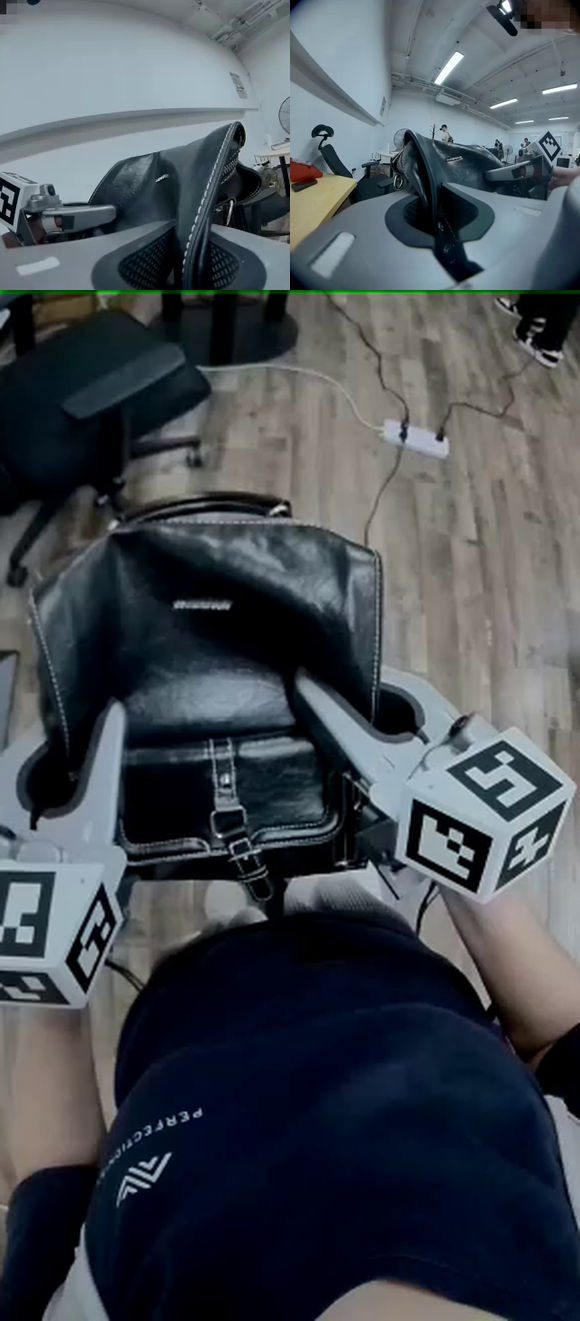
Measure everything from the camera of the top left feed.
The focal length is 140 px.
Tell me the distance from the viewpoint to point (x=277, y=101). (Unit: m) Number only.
1.85
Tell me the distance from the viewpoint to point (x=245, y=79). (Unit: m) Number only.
2.23
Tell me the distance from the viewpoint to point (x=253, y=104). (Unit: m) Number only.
2.12
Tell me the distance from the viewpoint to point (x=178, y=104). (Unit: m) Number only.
1.36
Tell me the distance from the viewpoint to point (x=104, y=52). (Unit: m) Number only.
1.20
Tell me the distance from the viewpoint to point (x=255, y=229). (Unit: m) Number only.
0.56
